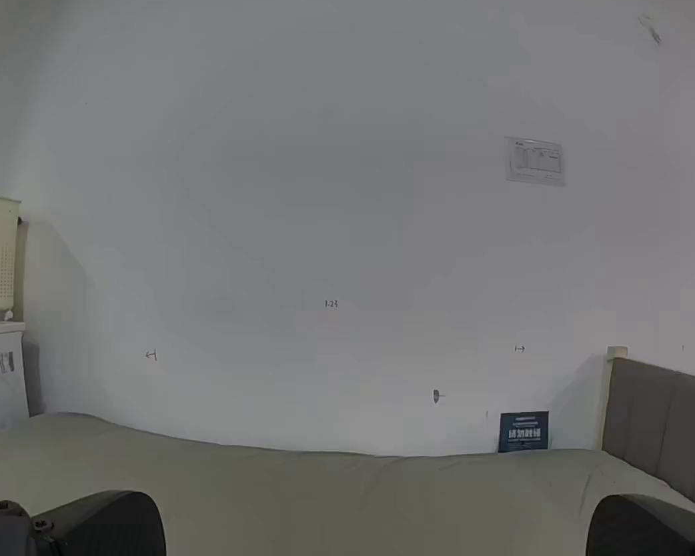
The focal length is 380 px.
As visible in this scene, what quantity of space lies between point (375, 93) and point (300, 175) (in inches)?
15.18

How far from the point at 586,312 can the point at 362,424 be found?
84.5 centimetres

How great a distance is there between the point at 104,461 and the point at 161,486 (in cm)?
23.4

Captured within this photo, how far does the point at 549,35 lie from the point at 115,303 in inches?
76.98

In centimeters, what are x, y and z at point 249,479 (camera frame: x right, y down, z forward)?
(-26.1, 50.5, 86.0)

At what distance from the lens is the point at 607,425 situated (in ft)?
3.15

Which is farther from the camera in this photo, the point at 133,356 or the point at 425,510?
the point at 133,356

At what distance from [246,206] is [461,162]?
718 mm

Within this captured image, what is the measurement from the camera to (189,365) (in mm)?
1188

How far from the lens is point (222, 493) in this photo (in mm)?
768

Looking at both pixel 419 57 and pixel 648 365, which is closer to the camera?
pixel 648 365

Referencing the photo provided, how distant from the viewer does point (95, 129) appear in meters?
1.28

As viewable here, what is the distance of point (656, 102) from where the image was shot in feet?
3.74

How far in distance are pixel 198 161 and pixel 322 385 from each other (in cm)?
86.9

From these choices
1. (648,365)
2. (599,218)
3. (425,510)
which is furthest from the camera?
(599,218)

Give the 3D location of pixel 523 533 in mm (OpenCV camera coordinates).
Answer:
(345, 508, 584)

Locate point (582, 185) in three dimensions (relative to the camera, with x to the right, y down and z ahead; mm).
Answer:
(817, -344, 1145)

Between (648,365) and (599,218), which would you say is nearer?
(648,365)

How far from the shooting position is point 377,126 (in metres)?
1.20

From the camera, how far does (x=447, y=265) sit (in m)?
1.16

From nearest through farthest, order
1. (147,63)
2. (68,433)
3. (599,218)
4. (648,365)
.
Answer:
1. (648,365)
2. (68,433)
3. (599,218)
4. (147,63)

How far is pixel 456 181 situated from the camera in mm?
1176

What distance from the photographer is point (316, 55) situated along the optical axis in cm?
123.2
